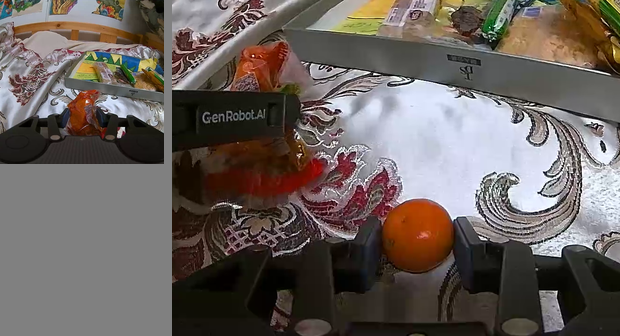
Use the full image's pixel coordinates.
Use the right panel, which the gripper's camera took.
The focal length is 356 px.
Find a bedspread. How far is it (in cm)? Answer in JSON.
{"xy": [554, 193], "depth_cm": 17.6}
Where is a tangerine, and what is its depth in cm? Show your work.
Location: (419, 235)
Endpoints: (418, 198), (418, 273)
Span in the image = 273 - 198 = 75 px
True span: about 2.9 cm
Depth = focal length * true span / span in the image = 356 * 2.9 / 75 = 13.8 cm
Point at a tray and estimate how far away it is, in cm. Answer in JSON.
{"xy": [507, 82], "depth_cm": 22.0}
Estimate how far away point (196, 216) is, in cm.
17.7
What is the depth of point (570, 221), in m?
0.163
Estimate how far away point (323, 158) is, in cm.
20.6
